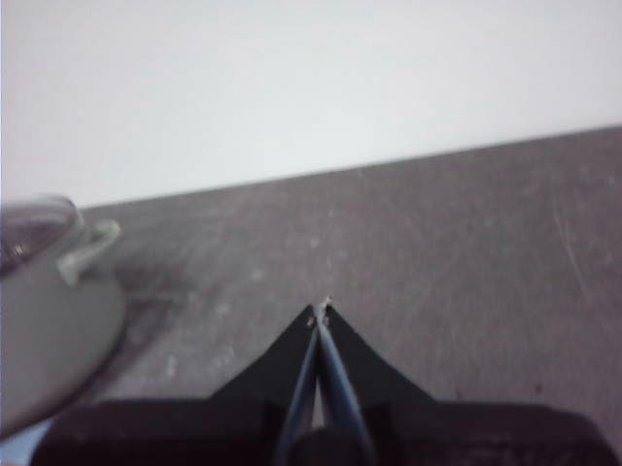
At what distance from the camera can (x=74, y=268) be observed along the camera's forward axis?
0.349 metres

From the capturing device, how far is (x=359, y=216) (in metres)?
0.592

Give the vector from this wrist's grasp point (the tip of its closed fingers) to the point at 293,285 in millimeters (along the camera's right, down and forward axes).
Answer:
(-27, 33, 337)

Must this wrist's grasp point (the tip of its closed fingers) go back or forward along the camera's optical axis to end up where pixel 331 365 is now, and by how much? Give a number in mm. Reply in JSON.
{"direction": "back", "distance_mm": 35}

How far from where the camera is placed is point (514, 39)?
65.7cm

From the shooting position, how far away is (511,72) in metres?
0.680

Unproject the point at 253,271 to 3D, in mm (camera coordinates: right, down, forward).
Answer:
(-77, 47, 516)

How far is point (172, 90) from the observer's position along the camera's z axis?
29.51 inches

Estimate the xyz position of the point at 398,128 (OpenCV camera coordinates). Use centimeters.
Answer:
(13.6, -17.5, 74.3)

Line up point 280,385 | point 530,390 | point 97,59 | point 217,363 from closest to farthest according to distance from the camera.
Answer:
point 280,385
point 530,390
point 217,363
point 97,59

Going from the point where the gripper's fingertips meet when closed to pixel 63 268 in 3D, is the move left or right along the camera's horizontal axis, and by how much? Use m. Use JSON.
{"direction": "left", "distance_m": 0.201}

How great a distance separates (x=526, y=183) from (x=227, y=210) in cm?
43.8

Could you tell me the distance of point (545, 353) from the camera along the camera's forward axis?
0.323m

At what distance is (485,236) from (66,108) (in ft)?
2.406

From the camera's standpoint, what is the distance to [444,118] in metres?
0.727

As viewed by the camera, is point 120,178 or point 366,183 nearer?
point 366,183

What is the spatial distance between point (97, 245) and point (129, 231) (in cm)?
37.0

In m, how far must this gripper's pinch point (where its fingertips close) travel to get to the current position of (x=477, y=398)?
0.218

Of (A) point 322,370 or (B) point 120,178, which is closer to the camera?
(A) point 322,370

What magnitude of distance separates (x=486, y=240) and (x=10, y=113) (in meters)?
0.837

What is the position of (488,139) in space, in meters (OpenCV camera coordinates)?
(0.283, -0.155, 0.735)

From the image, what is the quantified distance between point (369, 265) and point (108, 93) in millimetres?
577

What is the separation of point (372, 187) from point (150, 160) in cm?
42.8

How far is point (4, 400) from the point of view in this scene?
1.025 feet

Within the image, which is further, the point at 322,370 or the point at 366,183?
the point at 366,183

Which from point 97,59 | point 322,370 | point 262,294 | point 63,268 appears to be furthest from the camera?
point 97,59

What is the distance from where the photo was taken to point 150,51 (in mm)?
721
